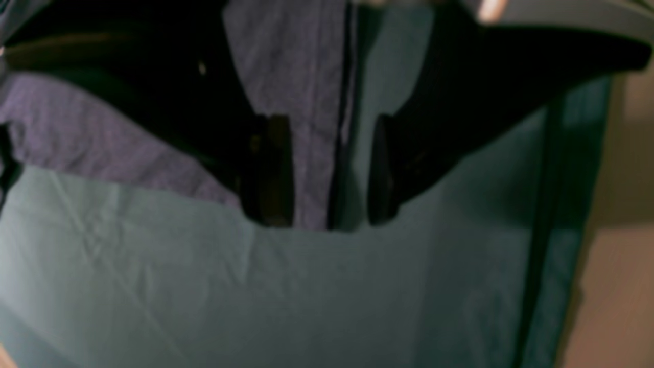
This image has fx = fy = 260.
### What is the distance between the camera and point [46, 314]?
approx. 10.6 in

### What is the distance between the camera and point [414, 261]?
approx. 5.7 in

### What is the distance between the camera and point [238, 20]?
approx. 7.2 in

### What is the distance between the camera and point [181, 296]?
approx. 7.8 in

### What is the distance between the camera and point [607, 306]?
approx. 4.5 in

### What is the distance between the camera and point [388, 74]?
approx. 5.8 in

